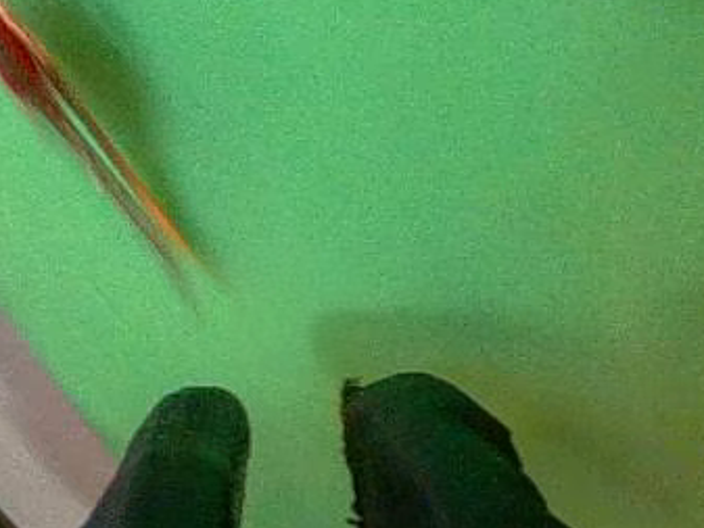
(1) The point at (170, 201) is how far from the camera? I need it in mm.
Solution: 112 millimeters, roughly.
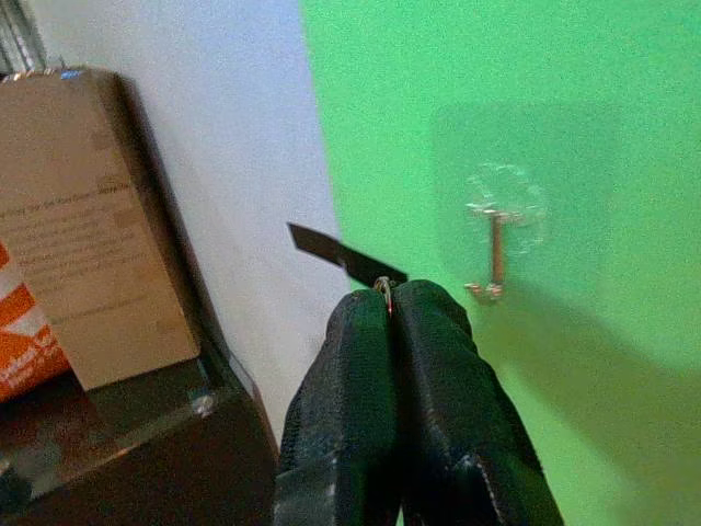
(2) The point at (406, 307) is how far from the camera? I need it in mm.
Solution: 89 millimeters, roughly.
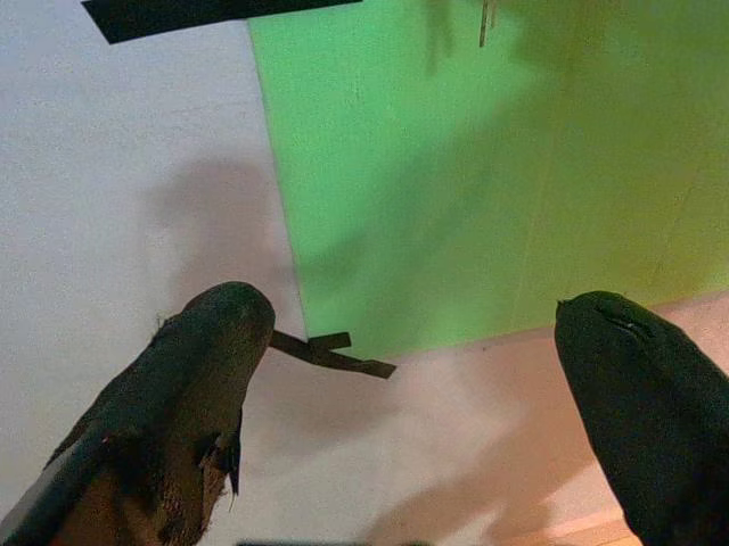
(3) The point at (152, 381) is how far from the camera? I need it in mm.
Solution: 65 millimeters, roughly.
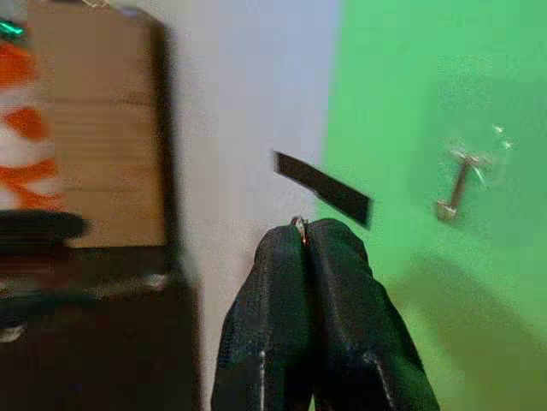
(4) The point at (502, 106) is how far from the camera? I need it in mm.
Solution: 108 millimeters, roughly.
